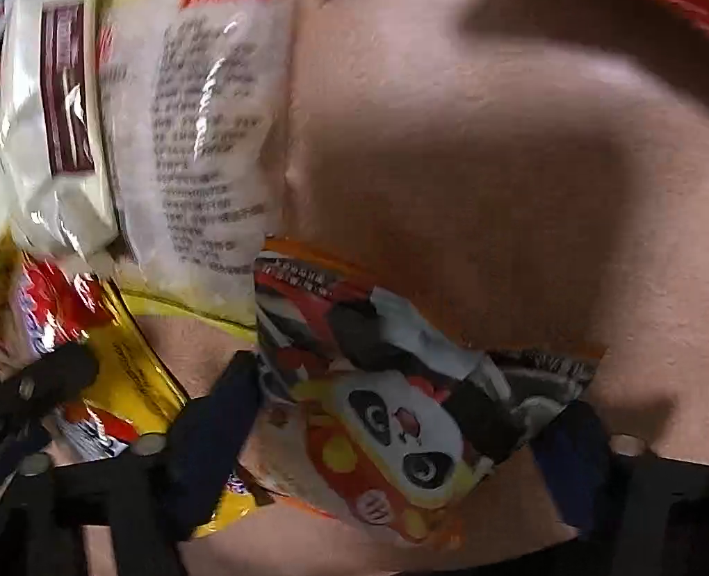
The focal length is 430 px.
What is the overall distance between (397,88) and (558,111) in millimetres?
38

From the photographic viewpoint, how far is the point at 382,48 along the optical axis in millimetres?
92

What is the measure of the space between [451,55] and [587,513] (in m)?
0.101

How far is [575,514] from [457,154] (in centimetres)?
8.2

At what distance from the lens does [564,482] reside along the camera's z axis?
0.074 metres

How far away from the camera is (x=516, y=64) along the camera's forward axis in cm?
8.3

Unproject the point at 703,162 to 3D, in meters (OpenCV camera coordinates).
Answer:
(0.084, -0.028, 0.076)

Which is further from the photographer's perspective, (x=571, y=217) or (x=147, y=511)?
(x=571, y=217)

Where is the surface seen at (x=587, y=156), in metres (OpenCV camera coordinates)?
(0.053, -0.029, 0.085)

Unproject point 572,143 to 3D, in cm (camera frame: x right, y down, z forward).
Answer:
(4.9, -3.2, 8.5)

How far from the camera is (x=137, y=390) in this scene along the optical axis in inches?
6.44

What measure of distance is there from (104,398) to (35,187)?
9.5cm

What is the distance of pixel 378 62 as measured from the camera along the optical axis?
93 millimetres

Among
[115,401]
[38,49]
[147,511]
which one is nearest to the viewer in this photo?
[147,511]

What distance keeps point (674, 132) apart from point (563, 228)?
38 millimetres

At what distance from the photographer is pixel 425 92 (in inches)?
3.63

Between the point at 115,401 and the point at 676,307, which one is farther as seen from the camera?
the point at 115,401

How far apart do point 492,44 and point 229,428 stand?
101 millimetres

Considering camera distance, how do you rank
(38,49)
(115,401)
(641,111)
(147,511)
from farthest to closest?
(115,401)
(38,49)
(641,111)
(147,511)

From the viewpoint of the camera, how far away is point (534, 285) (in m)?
0.099

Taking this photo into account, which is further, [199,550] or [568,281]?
[199,550]

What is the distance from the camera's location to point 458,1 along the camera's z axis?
83 mm

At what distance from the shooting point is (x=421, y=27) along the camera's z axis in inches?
3.45
